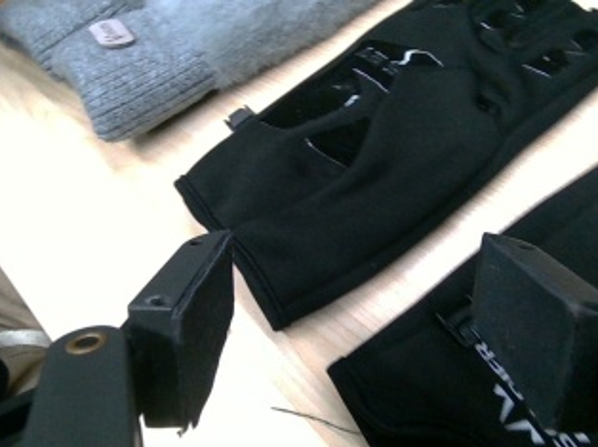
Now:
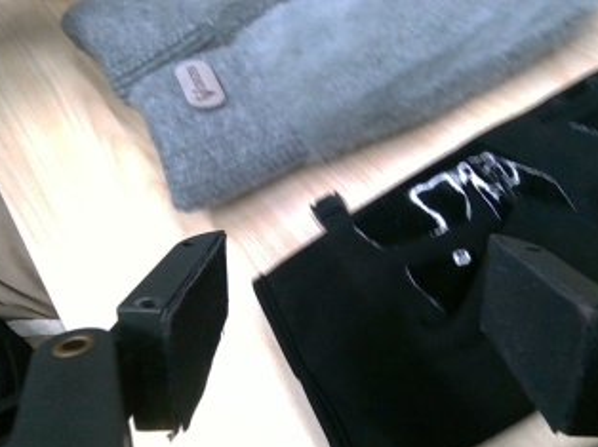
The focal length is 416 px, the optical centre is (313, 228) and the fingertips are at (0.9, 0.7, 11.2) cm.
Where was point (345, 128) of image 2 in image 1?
[242, 45]
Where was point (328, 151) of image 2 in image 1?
[232, 69]
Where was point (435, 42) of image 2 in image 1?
out of view
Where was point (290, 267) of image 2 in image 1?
[205, 161]
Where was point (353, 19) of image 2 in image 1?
out of view
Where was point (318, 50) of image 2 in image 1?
out of view
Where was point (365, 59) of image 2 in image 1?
out of view
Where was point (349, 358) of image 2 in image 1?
[259, 211]
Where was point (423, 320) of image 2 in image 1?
[325, 173]
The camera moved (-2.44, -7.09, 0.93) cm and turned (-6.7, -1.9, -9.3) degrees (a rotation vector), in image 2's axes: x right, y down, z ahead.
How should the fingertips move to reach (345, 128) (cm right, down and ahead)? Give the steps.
Same point in image 1: (242, 45)
Lens distortion: small
Without the rotation = (242, 45) rotated by (6.7, 1.9, 9.3) degrees = (288, -24)
Shift in y = -24 - 128 = -152 px
Pixels from centre = -24 - 228 = -252 px
Depth = (focal length × move down - pixels from centre × move ahead) / shift = (416 × (-7.09) - (-252) × 0.93) / (-152) = (-2949.44 - (-234.36)) / (-152) = -2715.08 / (-152) = 17.9 cm
Right of the camera = (x - centre x) × depth / focal length = (345 - 313) × 17.9 / 416 = 1.4 cm
Down from the camera = (y - centre y) × depth / focal length = (128 - 228) × 17.9 / 416 = -4.3 cm
From the fingertips = (right, down, depth) - fingertips = (1.4, -4.3, 17.9) - (0.9, 0.7, 11.2) = (0.5, -5.0, 6.7) cm
Is that point where the fingertips would close? no
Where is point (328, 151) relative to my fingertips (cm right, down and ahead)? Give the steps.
Same point in image 1: (232, 69)
Lens distortion: small
Without the rotation = (232, 69) rotated by (6.7, 1.9, 9.3) degrees = (274, 1)
Shift in y = 1 - 151 = -150 px
Pixels from centre = 1 - 228 = -227 px
Depth = (focal length × move down - pixels from centre × move ahead) / shift = (416 × (-7.09) - (-227) × 0.93) / (-150) = (-2949.44 - (-211.11)) / (-150) = -2738.33 / (-150) = 18.3 cm
Right of the camera = (x - centre x) × depth / focal length = (328 - 313) × 18.3 / 416 = 0.7 cm
Down from the camera = (y - centre y) × depth / focal length = (151 - 228) × 18.3 / 416 = -3.4 cm
From the fingertips = (right, down, depth) - fingertips = (0.7, -3.4, 18.3) - (0.9, 0.7, 11.2) = (-0.2, -4.1, 7.1) cm
Is that point where the fingertips would close? no
